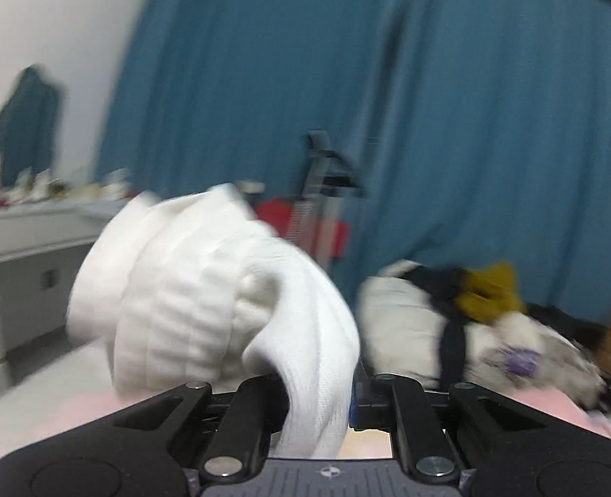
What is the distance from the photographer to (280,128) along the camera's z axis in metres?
1.561

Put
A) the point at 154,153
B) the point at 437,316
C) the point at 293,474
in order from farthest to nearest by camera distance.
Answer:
the point at 154,153, the point at 437,316, the point at 293,474

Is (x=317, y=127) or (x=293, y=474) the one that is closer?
(x=293, y=474)

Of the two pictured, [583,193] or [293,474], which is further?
[583,193]

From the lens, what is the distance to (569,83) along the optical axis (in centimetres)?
125.5

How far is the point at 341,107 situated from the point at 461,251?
81.4 cm

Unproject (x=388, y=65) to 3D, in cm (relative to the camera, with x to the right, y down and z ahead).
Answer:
(35.6, -82.4, 145.4)

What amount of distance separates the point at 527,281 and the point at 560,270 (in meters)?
0.185

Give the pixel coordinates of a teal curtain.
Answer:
[424,106]

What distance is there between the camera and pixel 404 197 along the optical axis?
1494mm

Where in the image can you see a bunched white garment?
(211, 295)

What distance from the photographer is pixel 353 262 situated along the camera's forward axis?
1.566 meters

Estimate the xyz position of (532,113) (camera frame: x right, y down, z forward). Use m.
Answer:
(0.998, -0.631, 1.327)

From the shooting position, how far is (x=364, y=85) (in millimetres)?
1471

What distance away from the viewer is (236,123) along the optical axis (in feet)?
5.226

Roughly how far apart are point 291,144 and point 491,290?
3.332 feet

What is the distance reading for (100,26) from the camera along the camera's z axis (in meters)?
1.411

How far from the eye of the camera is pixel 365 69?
146.0 centimetres

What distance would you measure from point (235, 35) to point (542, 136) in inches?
59.35
